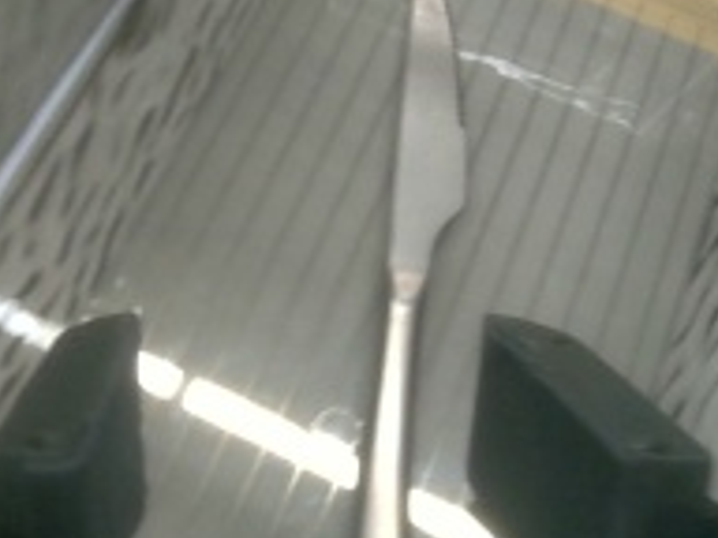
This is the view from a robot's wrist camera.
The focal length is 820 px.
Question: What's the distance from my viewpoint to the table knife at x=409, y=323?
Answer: 225 millimeters

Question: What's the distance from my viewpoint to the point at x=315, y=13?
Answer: 260 millimeters

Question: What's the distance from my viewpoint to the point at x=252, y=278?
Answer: 225 millimeters

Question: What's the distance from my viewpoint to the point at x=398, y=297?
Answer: 227 millimeters

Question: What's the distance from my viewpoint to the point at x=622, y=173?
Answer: 258 millimeters

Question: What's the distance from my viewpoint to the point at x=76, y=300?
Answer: 199 millimeters

